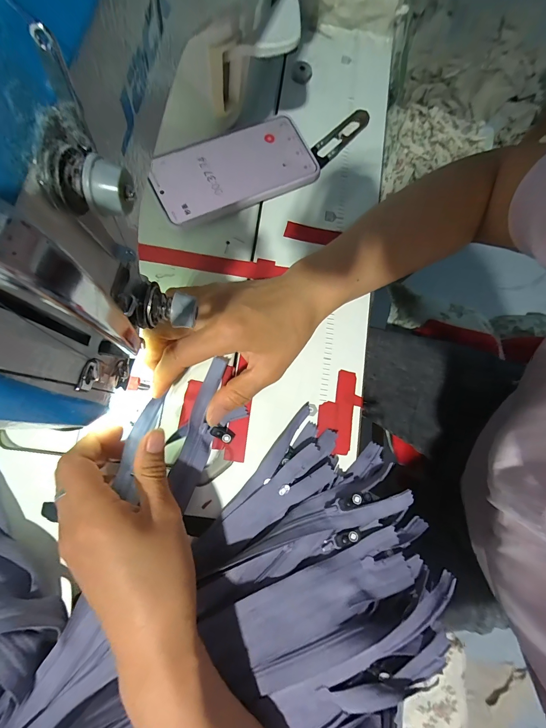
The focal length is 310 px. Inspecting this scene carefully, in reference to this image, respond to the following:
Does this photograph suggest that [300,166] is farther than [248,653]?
Yes

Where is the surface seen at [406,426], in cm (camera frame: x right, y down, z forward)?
(20.9, 9.8, 48.1)

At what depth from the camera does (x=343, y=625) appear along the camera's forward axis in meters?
0.217

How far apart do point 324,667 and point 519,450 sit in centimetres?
21.8

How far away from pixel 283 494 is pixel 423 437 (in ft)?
1.053

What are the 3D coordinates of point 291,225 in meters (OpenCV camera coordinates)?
(0.019, -0.138, 0.307)

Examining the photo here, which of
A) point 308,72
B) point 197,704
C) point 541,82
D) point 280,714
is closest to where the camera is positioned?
point 197,704

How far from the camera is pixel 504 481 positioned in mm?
251

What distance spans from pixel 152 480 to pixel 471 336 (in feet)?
1.845

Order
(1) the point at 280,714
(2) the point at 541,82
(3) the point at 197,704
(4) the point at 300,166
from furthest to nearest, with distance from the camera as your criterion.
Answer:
1. (2) the point at 541,82
2. (4) the point at 300,166
3. (1) the point at 280,714
4. (3) the point at 197,704

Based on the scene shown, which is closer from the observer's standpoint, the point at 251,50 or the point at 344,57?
the point at 251,50

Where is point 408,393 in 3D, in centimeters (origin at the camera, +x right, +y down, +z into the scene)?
(19.9, 4.3, 45.1)

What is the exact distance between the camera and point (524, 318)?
587 mm

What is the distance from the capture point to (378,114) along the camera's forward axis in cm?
33.5

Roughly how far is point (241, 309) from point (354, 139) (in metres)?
0.256

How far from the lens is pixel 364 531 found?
0.796 ft

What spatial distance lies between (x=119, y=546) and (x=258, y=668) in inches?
5.24

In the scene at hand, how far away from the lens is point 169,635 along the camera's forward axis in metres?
0.170

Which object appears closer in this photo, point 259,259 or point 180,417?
point 180,417

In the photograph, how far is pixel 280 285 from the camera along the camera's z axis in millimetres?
241

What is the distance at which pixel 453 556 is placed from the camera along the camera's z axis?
434mm

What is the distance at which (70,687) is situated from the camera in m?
0.210

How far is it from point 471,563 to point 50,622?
1.596ft
